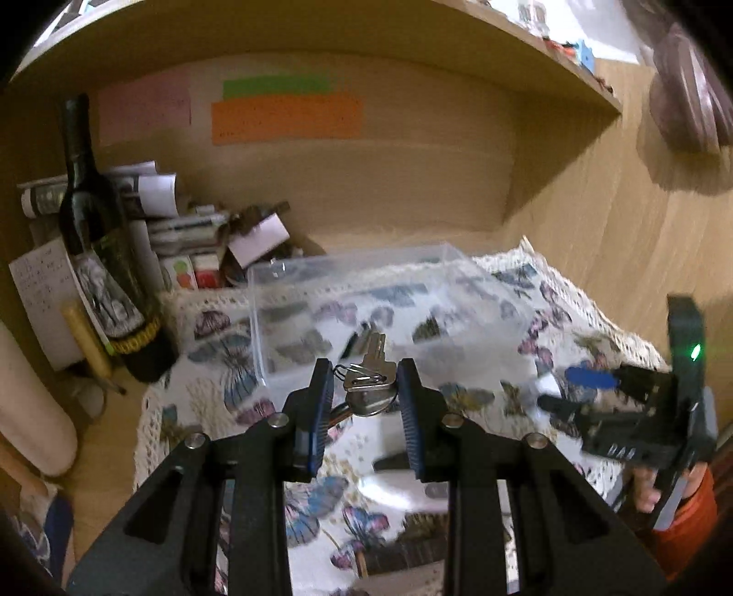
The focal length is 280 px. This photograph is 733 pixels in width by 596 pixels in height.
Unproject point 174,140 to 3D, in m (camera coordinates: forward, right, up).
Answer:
(0.263, -0.251, 0.205)

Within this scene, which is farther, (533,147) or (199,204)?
(533,147)

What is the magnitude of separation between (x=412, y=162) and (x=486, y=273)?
21.8 centimetres

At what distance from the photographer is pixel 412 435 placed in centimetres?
7.9

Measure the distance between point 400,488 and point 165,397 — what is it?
0.749ft

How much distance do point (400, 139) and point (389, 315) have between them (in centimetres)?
26.2

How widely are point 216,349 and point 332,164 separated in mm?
287

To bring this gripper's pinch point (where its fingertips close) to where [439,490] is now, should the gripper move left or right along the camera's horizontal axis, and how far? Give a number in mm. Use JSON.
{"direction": "right", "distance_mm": 53}

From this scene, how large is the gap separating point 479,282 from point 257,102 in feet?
1.185

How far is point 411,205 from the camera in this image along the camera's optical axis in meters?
0.446

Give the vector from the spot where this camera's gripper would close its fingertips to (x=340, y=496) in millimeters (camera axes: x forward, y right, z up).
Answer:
(36, -19, -112)

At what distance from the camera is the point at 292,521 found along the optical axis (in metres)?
0.146

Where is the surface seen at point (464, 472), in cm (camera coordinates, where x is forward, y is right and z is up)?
(5.4, 2.3, -4.1)

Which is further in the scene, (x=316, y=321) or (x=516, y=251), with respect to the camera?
(x=516, y=251)

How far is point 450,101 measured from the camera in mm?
355

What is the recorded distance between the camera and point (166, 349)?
0.794 feet

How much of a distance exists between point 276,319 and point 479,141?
1.433ft

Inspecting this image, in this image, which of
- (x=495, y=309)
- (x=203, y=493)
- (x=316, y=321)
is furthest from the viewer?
(x=316, y=321)

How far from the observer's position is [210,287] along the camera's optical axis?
28.9cm

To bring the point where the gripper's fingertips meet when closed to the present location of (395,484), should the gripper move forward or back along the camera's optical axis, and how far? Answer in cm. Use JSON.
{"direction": "forward", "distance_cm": 4.0}

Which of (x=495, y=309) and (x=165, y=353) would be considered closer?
(x=165, y=353)

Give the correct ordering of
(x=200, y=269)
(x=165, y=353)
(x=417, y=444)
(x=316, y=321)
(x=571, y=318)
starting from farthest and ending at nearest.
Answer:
1. (x=571, y=318)
2. (x=316, y=321)
3. (x=200, y=269)
4. (x=165, y=353)
5. (x=417, y=444)

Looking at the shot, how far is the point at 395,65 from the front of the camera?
0.985 ft

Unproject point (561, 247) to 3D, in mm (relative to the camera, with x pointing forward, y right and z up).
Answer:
(395, 336, 84)

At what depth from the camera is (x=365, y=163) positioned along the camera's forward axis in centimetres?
38.2

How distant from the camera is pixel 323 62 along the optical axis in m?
0.273

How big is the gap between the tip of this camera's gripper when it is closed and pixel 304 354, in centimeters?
16.8
